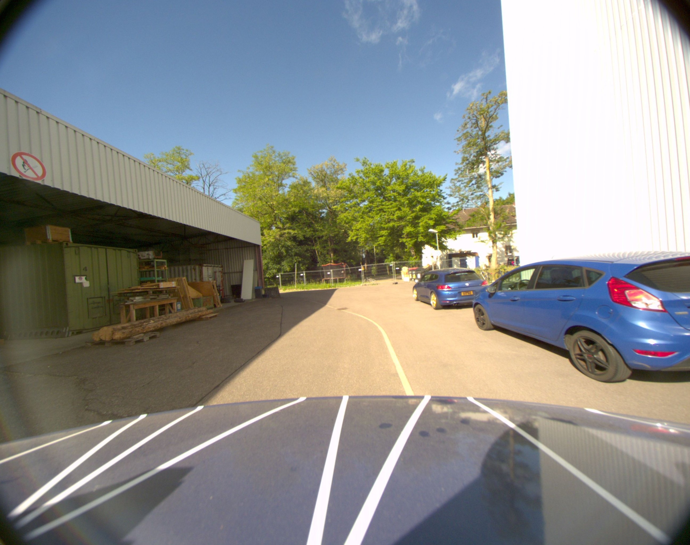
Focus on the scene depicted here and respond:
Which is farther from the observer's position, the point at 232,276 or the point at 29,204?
the point at 232,276

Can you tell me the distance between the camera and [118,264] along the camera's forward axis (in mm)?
9108

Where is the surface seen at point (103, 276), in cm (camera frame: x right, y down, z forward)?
(-849, 5, 846)

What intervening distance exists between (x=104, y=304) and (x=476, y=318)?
11.8m

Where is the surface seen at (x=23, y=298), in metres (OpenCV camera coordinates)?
(-9.90, 0.70, 7.42)

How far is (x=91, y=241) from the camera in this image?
15382mm

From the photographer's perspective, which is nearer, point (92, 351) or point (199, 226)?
point (92, 351)

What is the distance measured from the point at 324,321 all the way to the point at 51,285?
330 inches

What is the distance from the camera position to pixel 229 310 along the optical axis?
12.5 m

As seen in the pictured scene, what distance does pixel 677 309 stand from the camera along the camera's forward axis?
2.37 meters

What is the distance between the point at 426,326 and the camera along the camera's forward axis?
698cm

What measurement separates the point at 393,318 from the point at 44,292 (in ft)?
35.8

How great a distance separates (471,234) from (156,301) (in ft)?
148

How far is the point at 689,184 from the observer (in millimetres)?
5208

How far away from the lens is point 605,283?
2.83 metres

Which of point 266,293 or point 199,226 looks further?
point 266,293

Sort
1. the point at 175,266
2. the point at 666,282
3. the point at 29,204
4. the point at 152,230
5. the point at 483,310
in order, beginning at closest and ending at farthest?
the point at 666,282 < the point at 483,310 < the point at 29,204 < the point at 152,230 < the point at 175,266

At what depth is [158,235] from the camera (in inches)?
655

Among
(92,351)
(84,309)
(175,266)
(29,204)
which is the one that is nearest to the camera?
(92,351)

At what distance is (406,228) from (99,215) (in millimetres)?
22995

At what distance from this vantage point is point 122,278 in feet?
30.1

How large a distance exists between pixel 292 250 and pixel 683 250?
27.6 m

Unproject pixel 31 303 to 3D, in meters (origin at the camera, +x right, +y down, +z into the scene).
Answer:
(-9.68, 0.88, 7.45)
